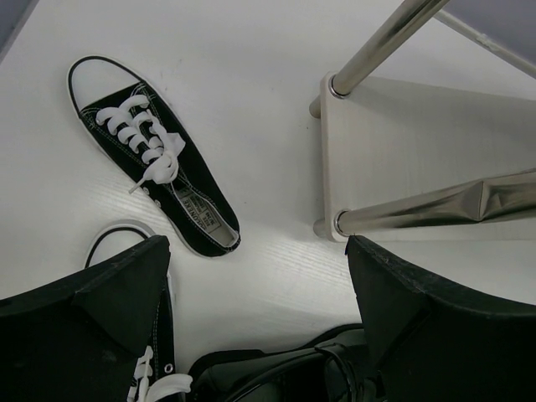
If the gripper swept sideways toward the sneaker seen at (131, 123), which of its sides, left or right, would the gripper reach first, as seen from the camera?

right

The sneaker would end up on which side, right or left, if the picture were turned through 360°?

left

